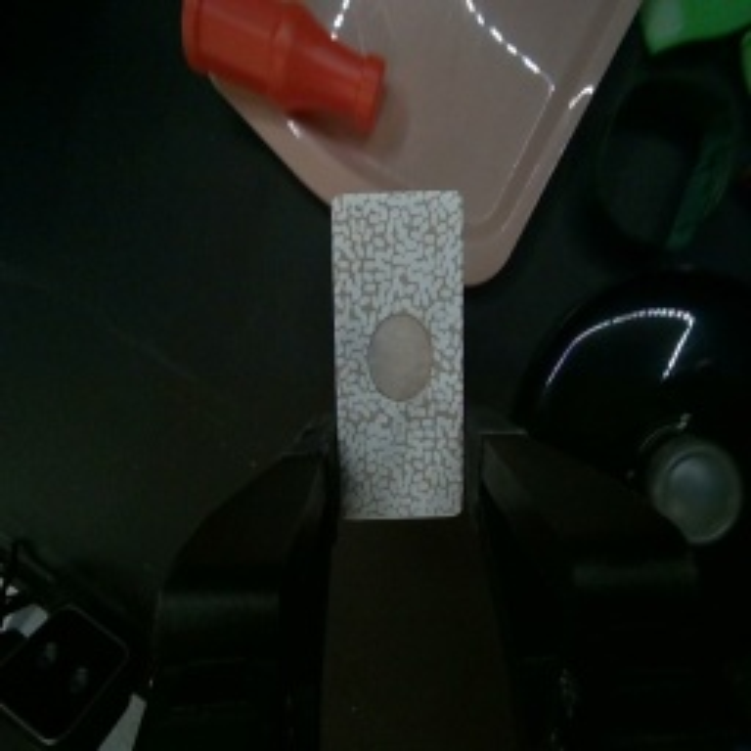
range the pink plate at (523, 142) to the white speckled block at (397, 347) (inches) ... 4
